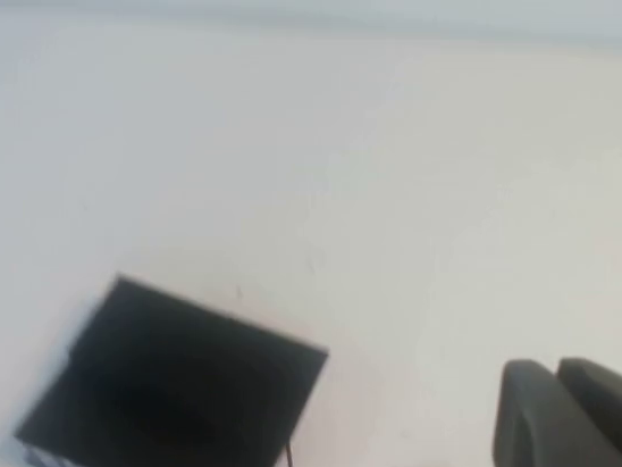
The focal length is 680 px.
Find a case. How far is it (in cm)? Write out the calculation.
Location: (176, 402)
Edges: (68, 358), (291, 461)
Span in the image = √((291 - 68)² + (461 - 358)²) = 246 px
Actual span ≈ 16.6 cm
Depth = focal length × actual span / span in the image = 680 × 16.6 / 246 = 45.9 cm
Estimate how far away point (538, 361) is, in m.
0.485
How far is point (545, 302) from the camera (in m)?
0.517
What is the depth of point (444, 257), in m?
0.548
